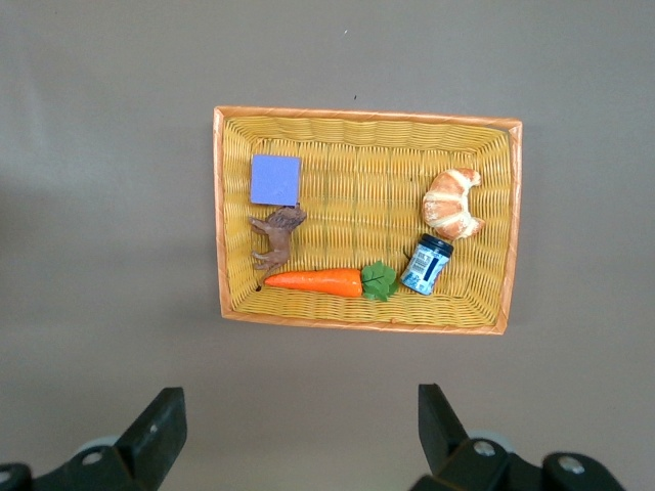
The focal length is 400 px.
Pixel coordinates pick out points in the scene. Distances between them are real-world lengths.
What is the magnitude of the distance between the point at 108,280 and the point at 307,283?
30.7 centimetres

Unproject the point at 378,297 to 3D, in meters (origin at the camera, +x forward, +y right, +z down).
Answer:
(0.565, 0.069, 0.071)

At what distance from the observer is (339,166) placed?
563 millimetres

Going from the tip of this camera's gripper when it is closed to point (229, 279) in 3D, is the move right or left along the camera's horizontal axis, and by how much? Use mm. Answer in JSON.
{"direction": "left", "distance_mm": 124}

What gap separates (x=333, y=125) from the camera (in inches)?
19.98

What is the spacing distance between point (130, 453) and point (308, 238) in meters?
0.475

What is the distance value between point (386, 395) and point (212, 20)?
23.79 inches

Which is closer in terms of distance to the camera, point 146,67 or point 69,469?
point 69,469

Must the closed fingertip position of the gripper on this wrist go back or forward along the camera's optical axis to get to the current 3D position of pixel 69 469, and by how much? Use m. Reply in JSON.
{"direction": "back", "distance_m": 0.065}

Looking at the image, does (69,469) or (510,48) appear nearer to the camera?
(69,469)

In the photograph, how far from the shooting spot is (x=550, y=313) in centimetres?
59.1

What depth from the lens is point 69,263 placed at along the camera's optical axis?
23.56 inches

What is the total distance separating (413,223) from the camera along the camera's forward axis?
1.882 ft

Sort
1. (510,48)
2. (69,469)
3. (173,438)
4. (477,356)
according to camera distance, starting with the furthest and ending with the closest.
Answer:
(477,356)
(510,48)
(173,438)
(69,469)

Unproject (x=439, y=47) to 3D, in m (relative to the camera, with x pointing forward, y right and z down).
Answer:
(0.541, 0.151, -0.275)

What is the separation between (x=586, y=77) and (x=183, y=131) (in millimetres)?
569

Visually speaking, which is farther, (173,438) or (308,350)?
(308,350)

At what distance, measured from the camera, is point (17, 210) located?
58.9 centimetres

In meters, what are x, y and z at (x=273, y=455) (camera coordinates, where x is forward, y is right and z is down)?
(0.636, -0.091, 0.337)

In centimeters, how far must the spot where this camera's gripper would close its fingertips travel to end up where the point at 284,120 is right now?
40.3

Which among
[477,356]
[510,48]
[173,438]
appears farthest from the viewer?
[477,356]

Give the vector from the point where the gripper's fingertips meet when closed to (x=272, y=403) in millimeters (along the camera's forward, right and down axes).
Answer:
(460, -79, 187)

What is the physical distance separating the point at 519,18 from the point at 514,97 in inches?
4.05

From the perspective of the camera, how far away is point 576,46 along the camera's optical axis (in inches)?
21.09

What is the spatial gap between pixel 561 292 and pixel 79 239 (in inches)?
28.65

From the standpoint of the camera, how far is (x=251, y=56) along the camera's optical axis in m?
0.549

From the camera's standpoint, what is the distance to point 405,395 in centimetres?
61.6
